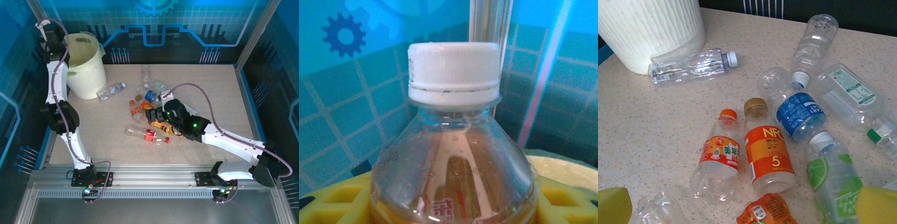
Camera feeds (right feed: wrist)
(1) Robot, how far forward along the gripper's pointing direction is the scattered bottles seen at (770, 152) from your fingertips? Answer in inches.
Solution: Approx. 6.9 inches
(2) How far do I shift left or right to line up with the scattered bottles seen at (770, 152)? Answer in inches.
Solution: Right by 1.5 inches
